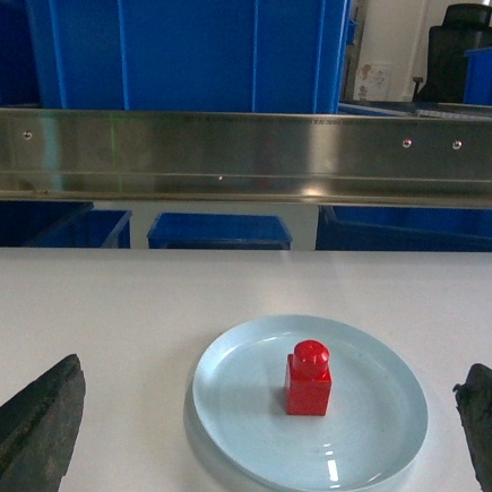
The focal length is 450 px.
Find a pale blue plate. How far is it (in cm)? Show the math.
Location: (348, 450)
Edges: (195, 406), (425, 406)
Size in the image = 425 - 195 = 230 px
Real size ~ 17.9 cm
Distance = focal length * real size / size in the image = 450 * 17.9 / 230 = 35.0 cm
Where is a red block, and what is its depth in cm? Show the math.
Location: (308, 380)
Edges: (306, 414), (309, 340)
Size in the image = sqrt((309 - 306)**2 + (414 - 340)**2) = 74 px
Real size ~ 5.8 cm
Distance = focal length * real size / size in the image = 450 * 5.8 / 74 = 35.3 cm
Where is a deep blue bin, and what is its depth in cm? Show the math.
Location: (258, 51)
Edges: (35, 51), (344, 51)
Size in the image = 344 - 35 = 309 px
Real size ~ 31.1 cm
Distance = focal length * real size / size in the image = 450 * 31.1 / 309 = 45.3 cm
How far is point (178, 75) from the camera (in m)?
0.460
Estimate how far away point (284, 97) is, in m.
0.471
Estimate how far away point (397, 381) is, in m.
0.376
